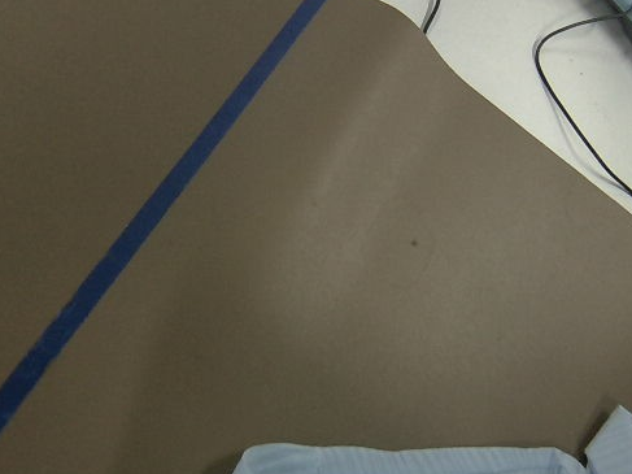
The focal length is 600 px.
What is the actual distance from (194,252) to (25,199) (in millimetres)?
74

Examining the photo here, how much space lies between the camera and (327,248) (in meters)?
0.309

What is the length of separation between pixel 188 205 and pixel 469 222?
0.522 ft

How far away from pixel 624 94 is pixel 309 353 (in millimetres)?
481

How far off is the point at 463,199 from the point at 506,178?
1.47 inches

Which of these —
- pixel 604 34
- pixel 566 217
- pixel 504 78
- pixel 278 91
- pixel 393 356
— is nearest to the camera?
pixel 393 356

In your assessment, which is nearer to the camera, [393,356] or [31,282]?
[31,282]

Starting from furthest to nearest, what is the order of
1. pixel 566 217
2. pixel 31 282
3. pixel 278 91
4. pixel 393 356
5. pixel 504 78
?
pixel 504 78
pixel 566 217
pixel 278 91
pixel 393 356
pixel 31 282

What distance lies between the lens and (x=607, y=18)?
0.605 m

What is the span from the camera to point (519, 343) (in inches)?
13.13

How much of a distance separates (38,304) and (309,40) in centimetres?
19.7

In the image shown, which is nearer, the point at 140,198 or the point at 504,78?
the point at 140,198

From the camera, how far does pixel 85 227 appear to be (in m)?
0.270

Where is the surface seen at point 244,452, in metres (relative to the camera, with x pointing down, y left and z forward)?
(0.094, 0.031, 0.264)

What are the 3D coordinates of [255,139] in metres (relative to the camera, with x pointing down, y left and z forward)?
(-0.050, 0.031, 0.312)

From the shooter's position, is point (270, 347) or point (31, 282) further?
point (270, 347)

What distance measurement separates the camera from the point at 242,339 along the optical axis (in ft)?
0.916

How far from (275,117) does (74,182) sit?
10.5 cm

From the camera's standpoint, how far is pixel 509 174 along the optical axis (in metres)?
0.367

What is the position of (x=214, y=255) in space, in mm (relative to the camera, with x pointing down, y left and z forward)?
(9, 47, 287)

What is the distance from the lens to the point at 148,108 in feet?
0.972

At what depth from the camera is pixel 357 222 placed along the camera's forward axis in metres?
0.319

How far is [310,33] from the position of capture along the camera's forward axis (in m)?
0.344
